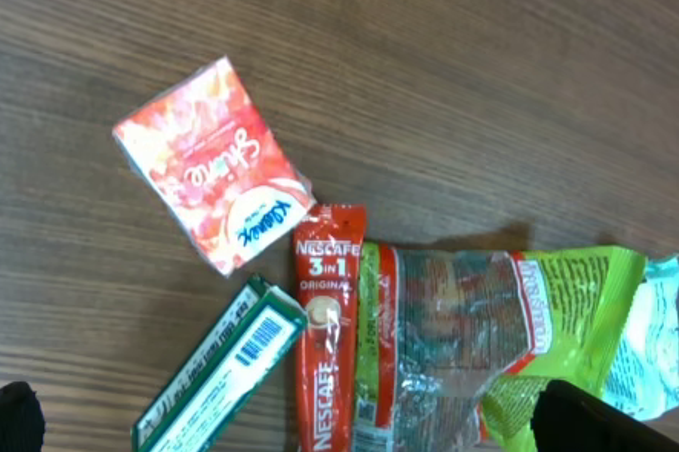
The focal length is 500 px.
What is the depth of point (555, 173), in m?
0.29
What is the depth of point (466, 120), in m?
0.26
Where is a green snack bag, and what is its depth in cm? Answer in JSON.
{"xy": [577, 284], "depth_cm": 25.8}
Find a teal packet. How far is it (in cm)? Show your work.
Pixel: (261, 324)
Edges: (182, 366), (237, 410)
Apparent size = √((237 − 182)² + (410 − 366)²) = 70 px
True size ≈ 3.2 cm
Distance = focal length × true size / apparent size = 500 × 3.2 / 70 = 22.9 cm
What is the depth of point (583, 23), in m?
0.28
